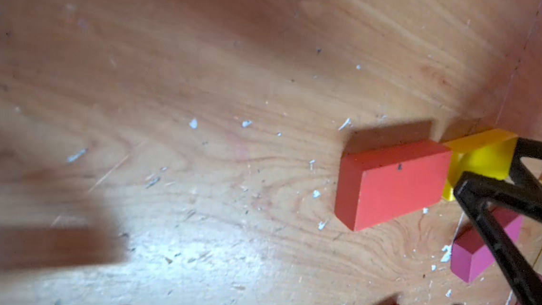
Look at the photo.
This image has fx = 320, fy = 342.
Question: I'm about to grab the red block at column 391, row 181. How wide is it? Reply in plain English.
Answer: The real-world width of the red block at column 391, row 181 is close to 31 millimeters.

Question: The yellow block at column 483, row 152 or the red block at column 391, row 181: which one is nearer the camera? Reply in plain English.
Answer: From the camera's viewpoint, the closer of the yellow block at column 483, row 152 and the red block at column 391, row 181 is the red block.

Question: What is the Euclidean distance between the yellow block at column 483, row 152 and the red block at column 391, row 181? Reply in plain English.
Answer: From the yellow block at column 483, row 152 to the red block at column 391, row 181 it is 75 millimeters.

